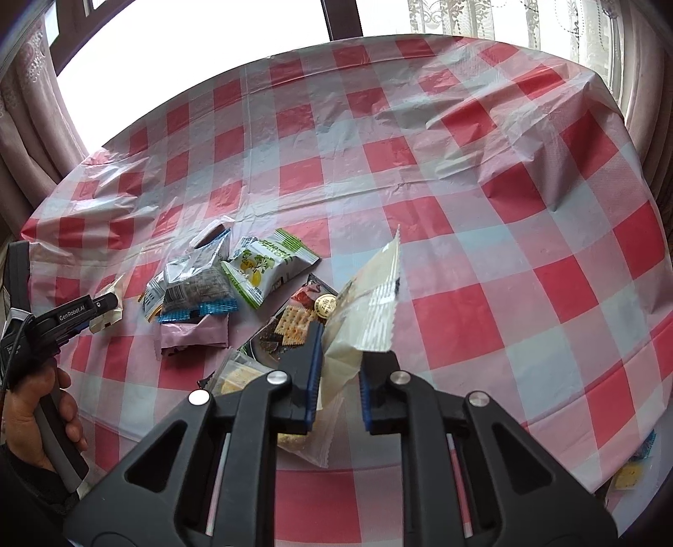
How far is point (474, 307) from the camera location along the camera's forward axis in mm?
170

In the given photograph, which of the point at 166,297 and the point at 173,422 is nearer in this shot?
the point at 173,422

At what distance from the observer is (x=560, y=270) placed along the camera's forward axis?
0.167 metres

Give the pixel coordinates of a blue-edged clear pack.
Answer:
(198,286)

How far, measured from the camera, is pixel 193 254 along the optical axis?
0.726 feet

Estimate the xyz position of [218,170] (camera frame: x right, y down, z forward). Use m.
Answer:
(-0.190, -0.141, 0.350)

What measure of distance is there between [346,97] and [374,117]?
61 mm

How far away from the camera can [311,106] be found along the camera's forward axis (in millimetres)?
344

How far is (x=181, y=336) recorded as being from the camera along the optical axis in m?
0.172

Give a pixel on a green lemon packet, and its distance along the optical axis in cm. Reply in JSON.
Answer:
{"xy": [269, 265], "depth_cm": 20.0}

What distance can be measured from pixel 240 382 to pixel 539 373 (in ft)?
0.640

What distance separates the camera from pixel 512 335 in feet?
0.489

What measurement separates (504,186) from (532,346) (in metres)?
0.166

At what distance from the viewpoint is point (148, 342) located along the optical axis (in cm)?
20.0

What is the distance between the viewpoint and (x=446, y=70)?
29.1 cm

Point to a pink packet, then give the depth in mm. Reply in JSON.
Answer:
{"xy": [194, 337], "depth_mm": 175}

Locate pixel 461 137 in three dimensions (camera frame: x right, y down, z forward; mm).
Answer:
(144, -148, 261)

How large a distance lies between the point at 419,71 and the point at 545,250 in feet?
1.079

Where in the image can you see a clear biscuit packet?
(240, 375)

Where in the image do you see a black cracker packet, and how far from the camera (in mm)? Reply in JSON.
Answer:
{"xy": [290, 324], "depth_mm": 173}

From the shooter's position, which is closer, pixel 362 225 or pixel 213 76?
pixel 362 225

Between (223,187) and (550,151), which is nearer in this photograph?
(550,151)
